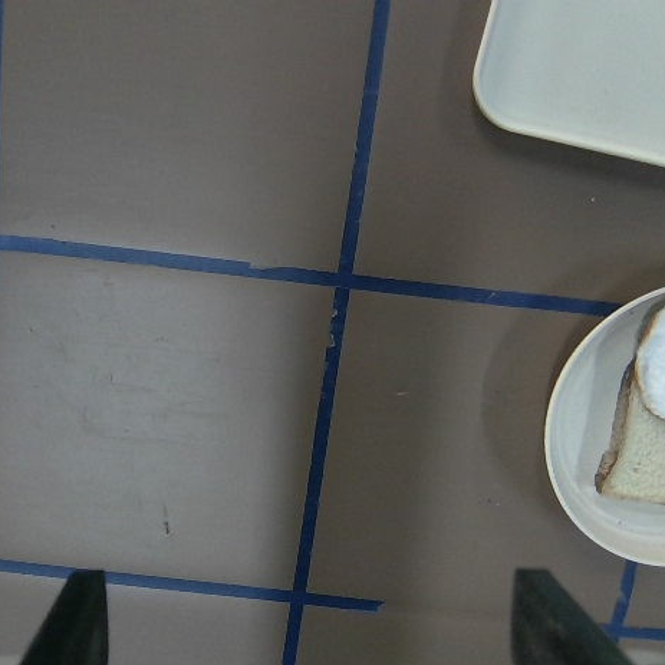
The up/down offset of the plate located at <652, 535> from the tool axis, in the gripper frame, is 0.109 meters down.
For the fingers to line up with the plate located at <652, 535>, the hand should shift 0.273 meters right.
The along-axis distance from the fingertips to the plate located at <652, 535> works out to 0.302 meters.
